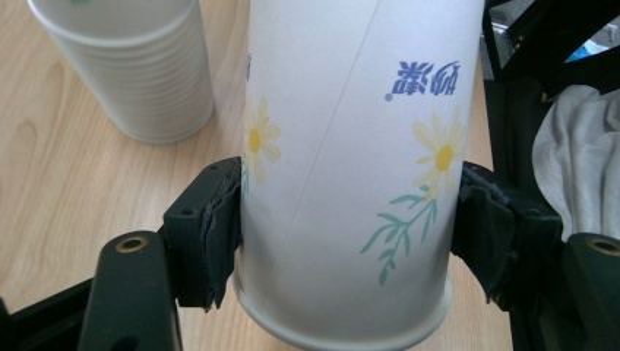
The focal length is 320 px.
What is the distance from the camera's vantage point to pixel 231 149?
0.23m

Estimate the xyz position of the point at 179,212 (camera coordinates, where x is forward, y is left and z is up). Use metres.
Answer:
(0.068, 0.028, -0.008)

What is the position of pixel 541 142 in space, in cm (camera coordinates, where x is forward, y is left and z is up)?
(28.7, -21.4, 3.0)

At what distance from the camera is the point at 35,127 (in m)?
0.21

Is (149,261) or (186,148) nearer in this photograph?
(149,261)

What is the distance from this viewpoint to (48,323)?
0.06 meters

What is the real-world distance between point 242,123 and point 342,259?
0.19 meters

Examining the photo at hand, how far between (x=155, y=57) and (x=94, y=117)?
107mm

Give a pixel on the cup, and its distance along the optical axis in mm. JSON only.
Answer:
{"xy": [351, 146], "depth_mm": 65}

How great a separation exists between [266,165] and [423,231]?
3.9cm

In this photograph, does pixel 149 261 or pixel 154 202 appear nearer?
pixel 149 261

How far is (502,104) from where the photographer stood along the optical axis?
31.6cm

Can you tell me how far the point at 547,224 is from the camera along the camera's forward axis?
62 millimetres

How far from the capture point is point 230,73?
0.832 ft

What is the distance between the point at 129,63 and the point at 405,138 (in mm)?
140

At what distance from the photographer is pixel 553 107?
30.6cm

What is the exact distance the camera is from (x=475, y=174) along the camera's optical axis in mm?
86

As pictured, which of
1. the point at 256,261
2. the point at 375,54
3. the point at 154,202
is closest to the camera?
the point at 375,54
